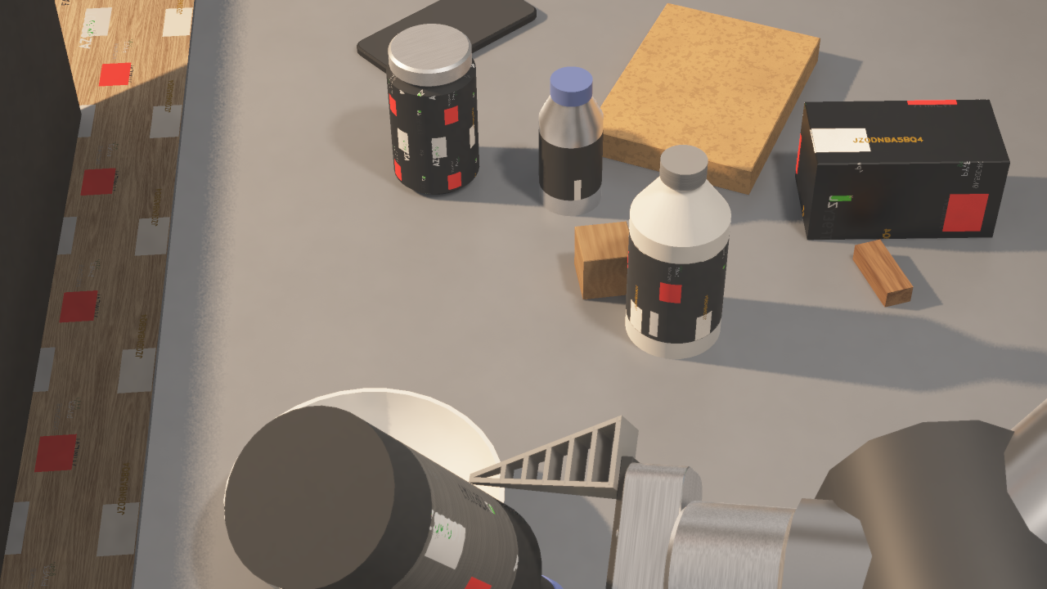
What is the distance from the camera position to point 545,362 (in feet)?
3.831

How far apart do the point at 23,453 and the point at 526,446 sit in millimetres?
973

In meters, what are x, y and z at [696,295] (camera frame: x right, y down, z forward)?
(0.113, 0.001, 1.130)

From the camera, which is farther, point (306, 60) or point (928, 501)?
point (306, 60)

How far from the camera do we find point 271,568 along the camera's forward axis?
69.5cm

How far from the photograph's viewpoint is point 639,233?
3.643 feet

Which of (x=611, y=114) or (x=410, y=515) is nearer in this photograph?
(x=410, y=515)

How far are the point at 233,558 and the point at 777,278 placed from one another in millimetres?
432

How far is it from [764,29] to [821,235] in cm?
23.2

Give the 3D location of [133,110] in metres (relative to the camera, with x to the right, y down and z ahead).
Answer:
(-0.531, -0.250, 2.354)

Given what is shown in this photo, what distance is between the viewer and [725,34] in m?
1.398

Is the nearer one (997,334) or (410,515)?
(410,515)

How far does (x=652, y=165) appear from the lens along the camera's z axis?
4.296ft

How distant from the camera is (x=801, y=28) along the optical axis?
1445 mm

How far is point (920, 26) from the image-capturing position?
4.740 ft

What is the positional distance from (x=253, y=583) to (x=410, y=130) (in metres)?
0.370

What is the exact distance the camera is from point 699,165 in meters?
1.086
